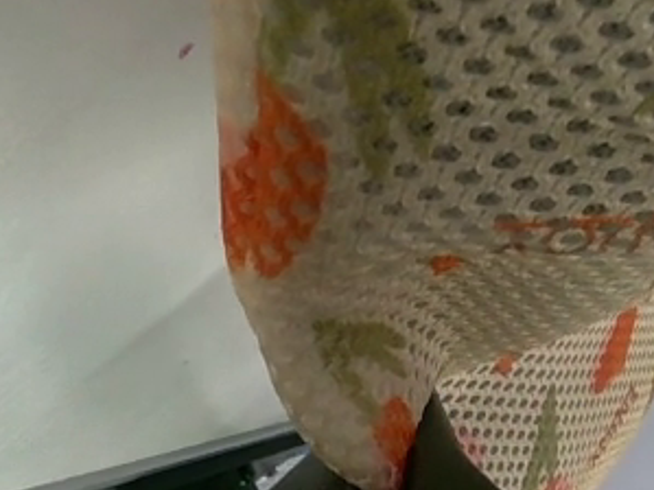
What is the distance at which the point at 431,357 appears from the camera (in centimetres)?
11.7

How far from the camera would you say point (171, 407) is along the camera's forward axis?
1.163 ft

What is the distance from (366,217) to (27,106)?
72 mm

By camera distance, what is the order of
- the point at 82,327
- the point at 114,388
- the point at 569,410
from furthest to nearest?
the point at 114,388 → the point at 82,327 → the point at 569,410

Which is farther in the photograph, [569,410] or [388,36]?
[569,410]

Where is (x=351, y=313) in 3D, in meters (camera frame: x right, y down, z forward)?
(0.003, 0.008, 0.099)

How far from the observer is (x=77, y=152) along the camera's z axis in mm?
157

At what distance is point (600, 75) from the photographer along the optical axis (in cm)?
8.0

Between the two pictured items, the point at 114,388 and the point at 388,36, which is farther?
the point at 114,388

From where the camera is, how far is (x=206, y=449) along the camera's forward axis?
18.42 inches

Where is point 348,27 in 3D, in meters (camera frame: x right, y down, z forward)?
(0.002, -0.019, 0.076)

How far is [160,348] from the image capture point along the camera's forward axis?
0.28 metres

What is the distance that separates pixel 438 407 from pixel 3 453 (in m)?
0.21

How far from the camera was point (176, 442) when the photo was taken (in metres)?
0.42

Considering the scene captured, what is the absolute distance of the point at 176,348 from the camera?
28.9cm

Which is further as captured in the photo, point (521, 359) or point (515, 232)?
point (521, 359)

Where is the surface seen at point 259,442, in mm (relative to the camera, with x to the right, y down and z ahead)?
(-42, 124, 535)

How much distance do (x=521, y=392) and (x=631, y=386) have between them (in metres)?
0.05

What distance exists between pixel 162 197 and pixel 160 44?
52 mm

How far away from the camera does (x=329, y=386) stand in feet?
0.33

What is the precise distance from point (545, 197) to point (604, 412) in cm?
11.0

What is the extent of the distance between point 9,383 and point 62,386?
2.5 cm

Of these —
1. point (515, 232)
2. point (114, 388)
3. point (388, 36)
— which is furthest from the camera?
point (114, 388)
